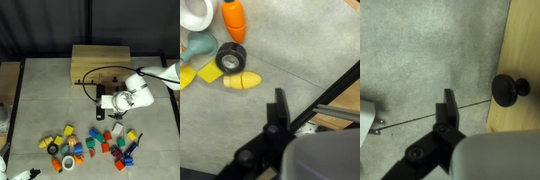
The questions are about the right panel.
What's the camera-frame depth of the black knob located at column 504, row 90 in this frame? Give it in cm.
18.0 cm
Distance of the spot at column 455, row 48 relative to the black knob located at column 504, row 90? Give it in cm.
6.3 cm
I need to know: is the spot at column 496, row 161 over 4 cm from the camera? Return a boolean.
true
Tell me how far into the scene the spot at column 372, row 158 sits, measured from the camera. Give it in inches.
7.6 in
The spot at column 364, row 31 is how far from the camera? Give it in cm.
13.4 cm
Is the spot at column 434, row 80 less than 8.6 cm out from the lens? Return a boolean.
false
